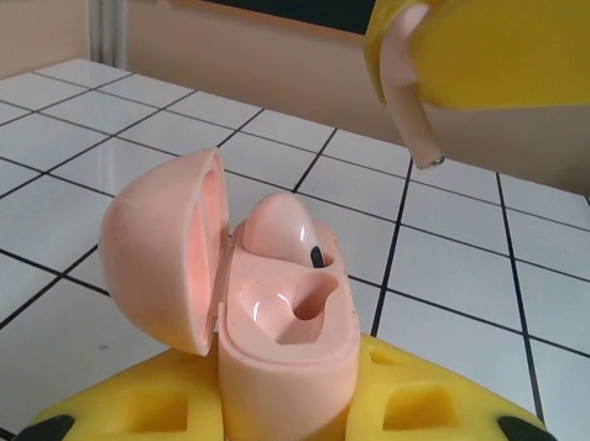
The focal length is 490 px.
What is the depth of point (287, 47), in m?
0.676
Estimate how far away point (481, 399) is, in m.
0.065
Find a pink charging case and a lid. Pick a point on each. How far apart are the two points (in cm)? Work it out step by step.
Pink charging case: pixel (283, 346), depth ≈ 6.4 cm
Lid: pixel (166, 260), depth ≈ 6.3 cm
Offset in the image plane ≈ 1.9 cm
Depth offset = 6.4 − 6.3 = 0.1 cm
Distance = √(offset in the image plane² + depth offset²) = √(1.9² + 0.1²) = 1.9 cm
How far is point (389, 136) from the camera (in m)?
0.673
